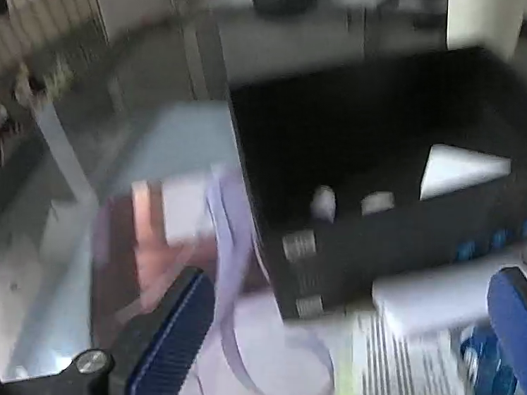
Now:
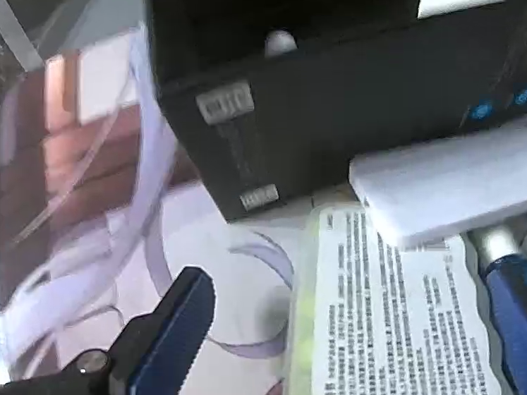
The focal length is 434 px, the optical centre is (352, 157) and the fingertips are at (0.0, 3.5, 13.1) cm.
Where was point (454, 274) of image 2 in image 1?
[442, 353]
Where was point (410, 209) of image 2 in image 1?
[413, 313]
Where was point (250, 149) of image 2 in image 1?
[309, 275]
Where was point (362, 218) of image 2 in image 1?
[381, 320]
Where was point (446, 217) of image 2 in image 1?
[438, 318]
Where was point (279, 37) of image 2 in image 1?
[324, 192]
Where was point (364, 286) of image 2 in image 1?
[383, 361]
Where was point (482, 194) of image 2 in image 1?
[465, 304]
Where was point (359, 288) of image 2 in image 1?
[381, 362]
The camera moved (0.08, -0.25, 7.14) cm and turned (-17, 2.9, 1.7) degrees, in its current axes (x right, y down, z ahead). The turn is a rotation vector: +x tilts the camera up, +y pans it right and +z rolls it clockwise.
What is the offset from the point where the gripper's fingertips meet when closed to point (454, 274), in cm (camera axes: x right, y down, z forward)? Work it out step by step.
In image 1: (442, 353)
Lens distortion: too large to triangulate
Depth by eye ~ 11.5 cm
Right of the camera ~ 2.8 cm
Down from the camera ~ 3.3 cm
From the fingertips = (right, down, depth) - fingertips = (2.8, 3.3, 11.5) - (0.0, 3.5, 13.1) = (2.8, -0.2, -1.6) cm
Between the fingers? maybe
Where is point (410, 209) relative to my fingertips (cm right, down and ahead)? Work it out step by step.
In image 1: (413, 313)
Lens distortion: too large to triangulate
Depth by eye ~ 13.2 cm
Right of the camera = (x - centre x) * depth / focal length = (410 - 352) * 13.2 / 434 = 1.8 cm
Down from the camera = (y - centre y) * depth / focal length = (209 - 157) * 13.2 / 434 = 1.6 cm
From the fingertips = (right, down, depth) - fingertips = (1.8, 1.6, 13.2) - (0.0, 3.5, 13.1) = (1.8, -1.9, 0.1) cm
Between the fingers? maybe
